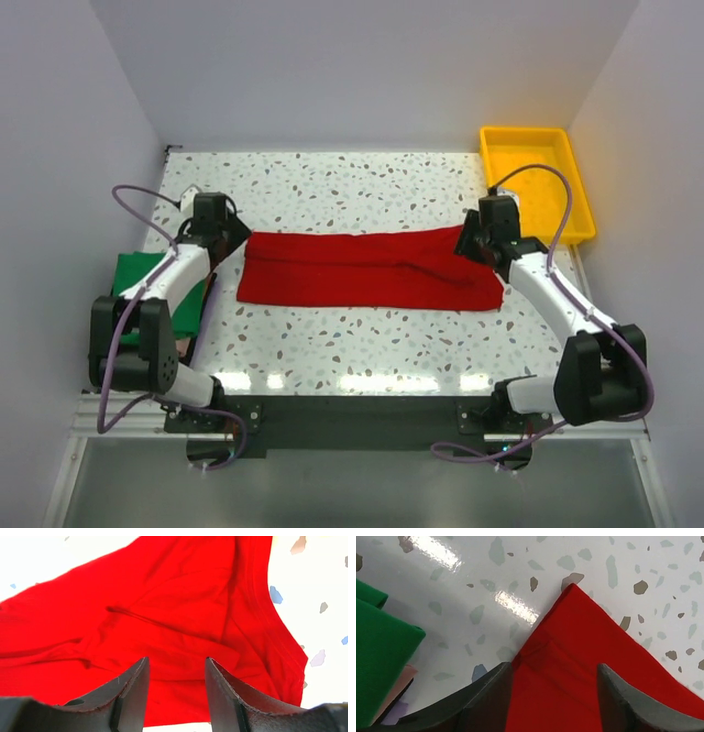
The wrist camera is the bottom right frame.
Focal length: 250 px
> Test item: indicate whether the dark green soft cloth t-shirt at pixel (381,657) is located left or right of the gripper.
Confirmed: left.
